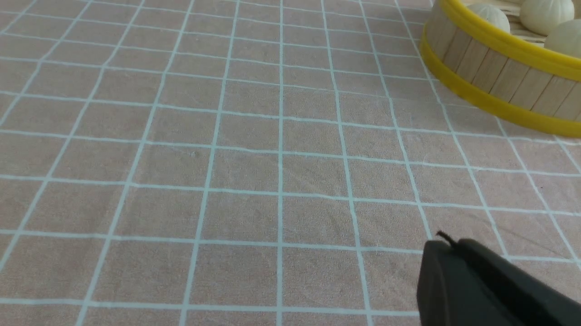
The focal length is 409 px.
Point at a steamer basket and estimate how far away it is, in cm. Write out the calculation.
Position in the image: (490, 68)
Edge pixels: (487, 111), (522, 39)
Apparent size = sqrt((522 - 487)**2 + (111 - 39)**2) = 80 px
Physical size ~ 6.7 cm
Depth = focal length * physical size / apparent size = 409 * 6.7 / 80 = 34.3 cm
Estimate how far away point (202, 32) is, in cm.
40.6
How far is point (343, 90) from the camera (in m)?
0.371
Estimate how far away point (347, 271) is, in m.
0.237
